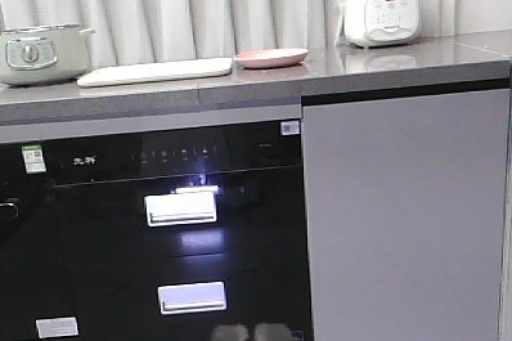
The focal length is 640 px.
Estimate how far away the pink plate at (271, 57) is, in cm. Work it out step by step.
True size ≈ 17.8 cm
Endpoints: (236, 61), (306, 55)
Apparent size = sqrt((306 - 236)^2 + (61 - 55)^2) = 70 px
Distance = focal length * true size / apparent size = 640 * 17.8 / 70 = 162.7 cm
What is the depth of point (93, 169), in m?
1.480
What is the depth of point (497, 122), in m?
1.438
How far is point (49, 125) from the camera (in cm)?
144.0
